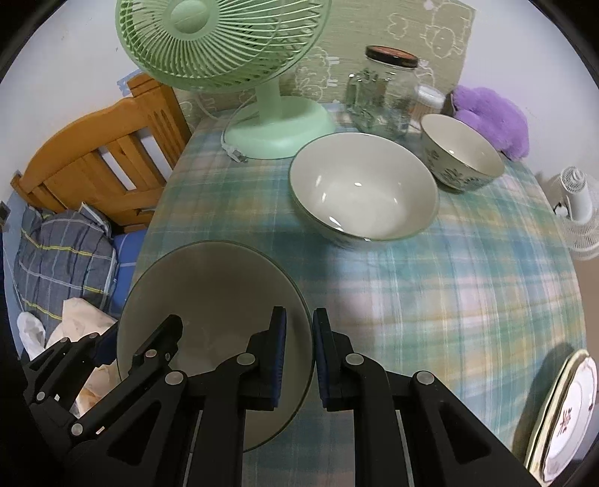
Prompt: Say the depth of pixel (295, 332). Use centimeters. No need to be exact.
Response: approximately 12 cm

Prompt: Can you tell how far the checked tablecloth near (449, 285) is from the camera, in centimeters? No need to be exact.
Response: approximately 20 cm

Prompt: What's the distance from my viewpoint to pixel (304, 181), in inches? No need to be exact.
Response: approximately 7 in

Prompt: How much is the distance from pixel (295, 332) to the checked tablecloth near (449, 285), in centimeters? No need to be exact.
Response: approximately 18 cm

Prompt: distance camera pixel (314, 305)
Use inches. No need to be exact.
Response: approximately 8 in

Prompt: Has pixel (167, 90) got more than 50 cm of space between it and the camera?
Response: nope

